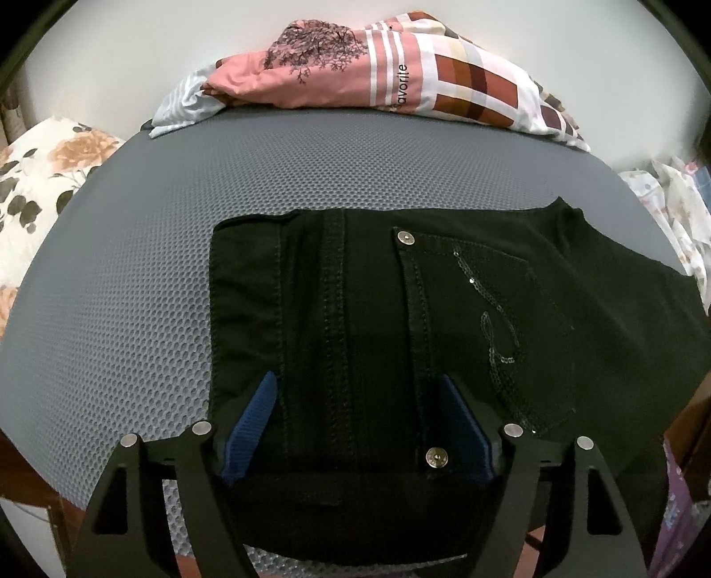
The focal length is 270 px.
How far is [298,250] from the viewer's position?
0.443 ft

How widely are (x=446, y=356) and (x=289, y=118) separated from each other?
1.206ft

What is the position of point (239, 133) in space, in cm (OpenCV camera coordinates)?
(-15.6, -22.0, 29.0)

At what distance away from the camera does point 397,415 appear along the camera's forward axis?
3.96 inches

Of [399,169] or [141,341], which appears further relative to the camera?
[399,169]

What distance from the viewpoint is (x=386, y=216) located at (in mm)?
154

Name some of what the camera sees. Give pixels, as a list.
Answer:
- floral cushion (41, 178)
- grey mesh-textured mat (178, 249)
- plain white wall (133, 58)

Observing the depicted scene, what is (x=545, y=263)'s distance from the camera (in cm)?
16.4

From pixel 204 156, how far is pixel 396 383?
12.78 inches

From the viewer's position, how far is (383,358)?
0.11m

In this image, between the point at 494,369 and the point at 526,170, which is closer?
the point at 494,369

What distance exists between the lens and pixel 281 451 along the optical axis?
88 mm

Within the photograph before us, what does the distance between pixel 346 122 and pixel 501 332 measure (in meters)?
0.32

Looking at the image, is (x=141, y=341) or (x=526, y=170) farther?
(x=526, y=170)

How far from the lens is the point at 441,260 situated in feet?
0.47

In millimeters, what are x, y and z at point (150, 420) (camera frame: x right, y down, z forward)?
(-116, 68, 110)

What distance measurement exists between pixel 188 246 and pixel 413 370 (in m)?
0.18

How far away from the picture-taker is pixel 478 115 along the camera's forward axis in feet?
1.08
